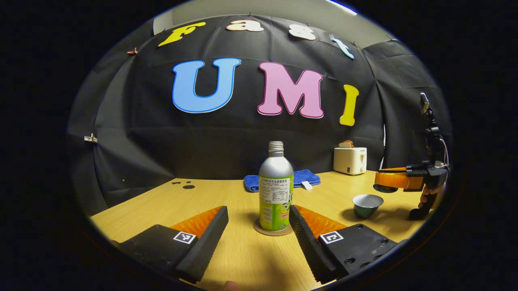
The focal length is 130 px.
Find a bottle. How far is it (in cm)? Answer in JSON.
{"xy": [276, 171], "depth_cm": 19.6}
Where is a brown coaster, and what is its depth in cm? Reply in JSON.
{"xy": [274, 233], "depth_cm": 19.2}
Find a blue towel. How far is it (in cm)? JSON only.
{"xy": [302, 175], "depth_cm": 58.4}
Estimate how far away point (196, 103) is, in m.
0.480
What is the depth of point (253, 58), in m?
0.490
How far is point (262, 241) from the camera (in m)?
0.175
